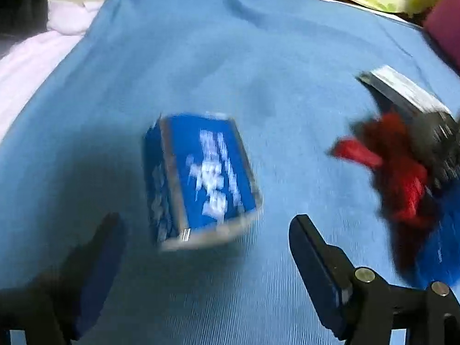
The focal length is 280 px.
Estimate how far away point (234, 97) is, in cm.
28.9
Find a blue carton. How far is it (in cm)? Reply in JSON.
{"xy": [204, 198], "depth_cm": 17.5}
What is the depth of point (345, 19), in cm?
44.0
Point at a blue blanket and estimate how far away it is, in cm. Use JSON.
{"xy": [215, 337], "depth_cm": 15.0}
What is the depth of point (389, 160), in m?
0.220
